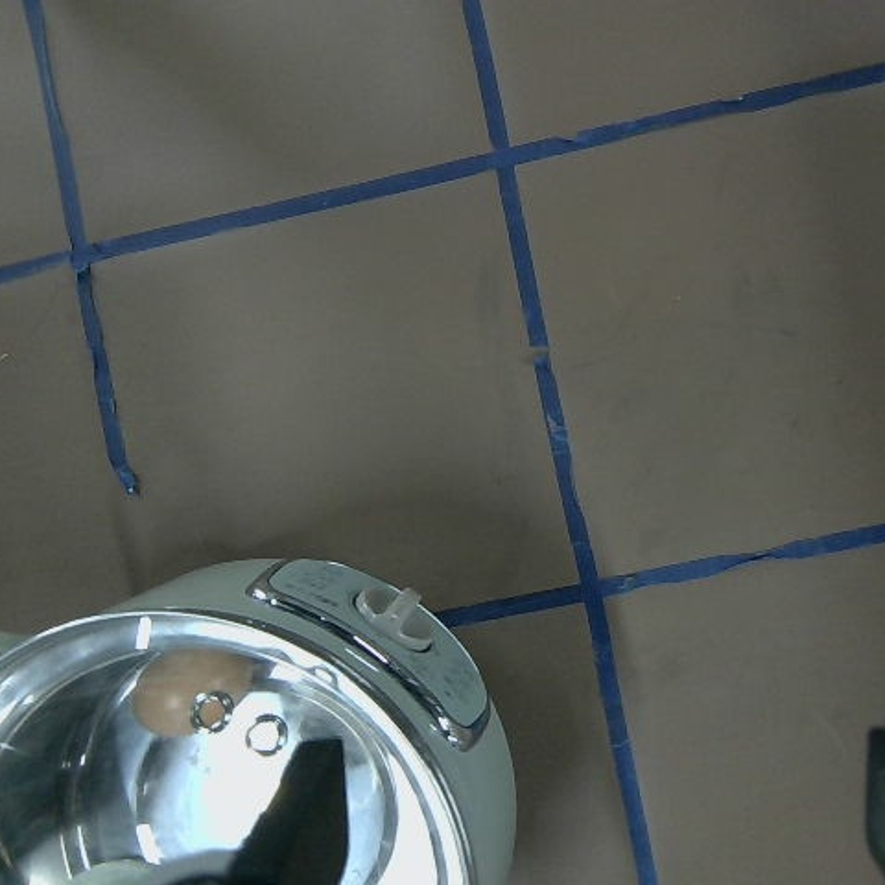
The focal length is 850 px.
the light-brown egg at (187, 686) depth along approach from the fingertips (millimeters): 231
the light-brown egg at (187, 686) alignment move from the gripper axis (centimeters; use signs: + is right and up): (-18, -8)
